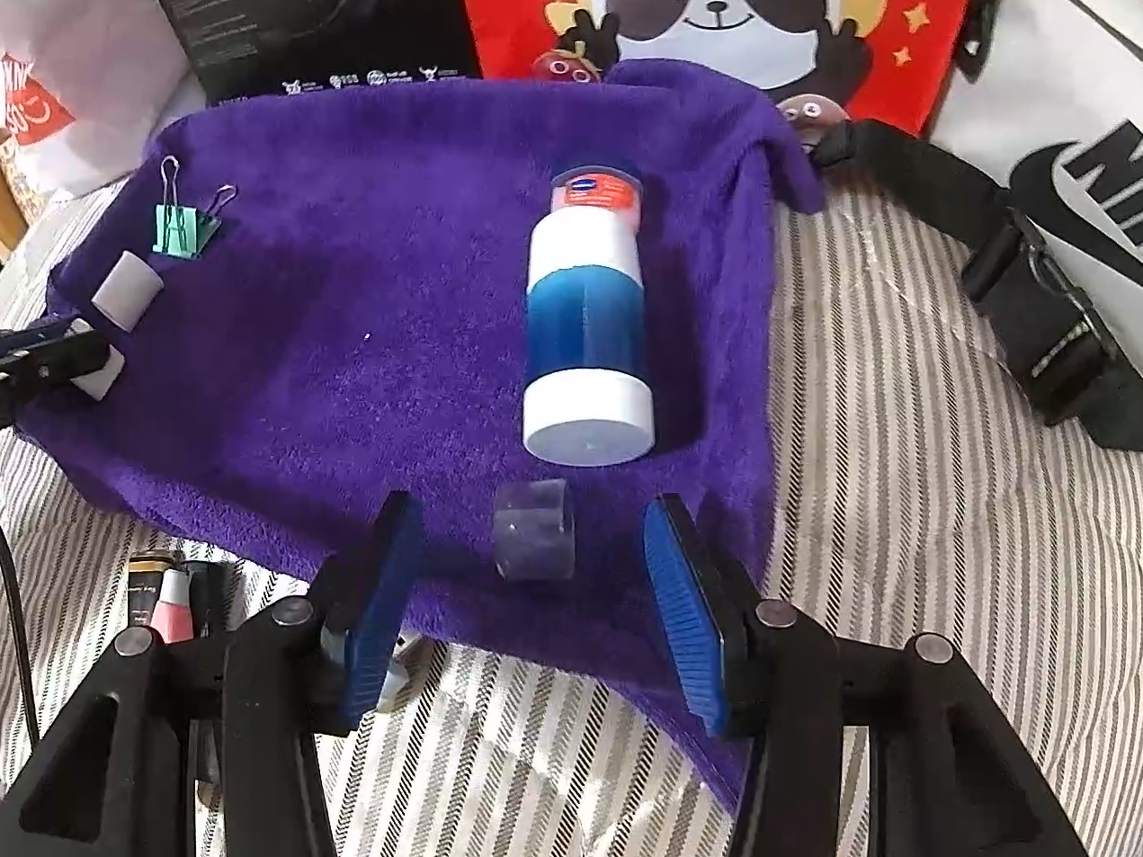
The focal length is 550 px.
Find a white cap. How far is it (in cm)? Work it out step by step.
Pixel: (585, 417)
Edge pixels: (523, 417), (653, 417)
Size in pixels = 653 - 523 = 130 px
Actual size ≈ 3.4 cm
Depth = focal length · actual size / size in pixels = 550 · 3.4 / 130 = 14.4 cm
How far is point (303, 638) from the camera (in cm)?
6.9
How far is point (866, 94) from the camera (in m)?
0.198
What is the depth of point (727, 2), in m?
0.181
